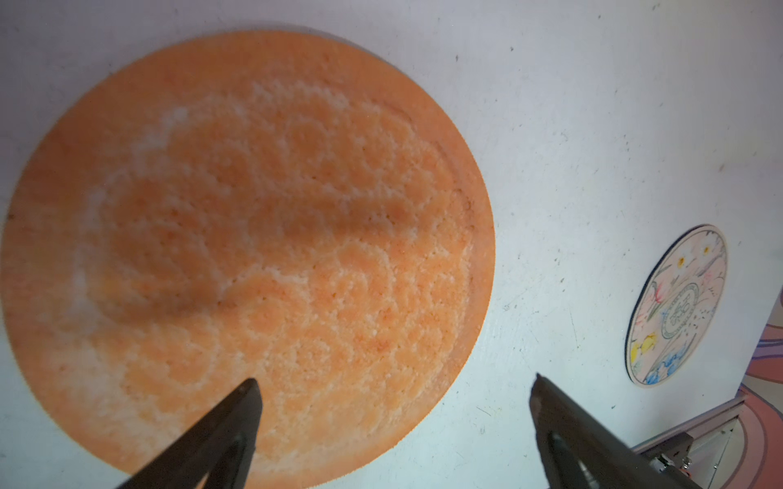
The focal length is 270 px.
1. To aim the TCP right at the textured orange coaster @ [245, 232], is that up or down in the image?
up
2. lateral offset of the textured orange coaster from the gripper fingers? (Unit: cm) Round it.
left: 6 cm
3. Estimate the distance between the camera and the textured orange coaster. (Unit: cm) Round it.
12 cm
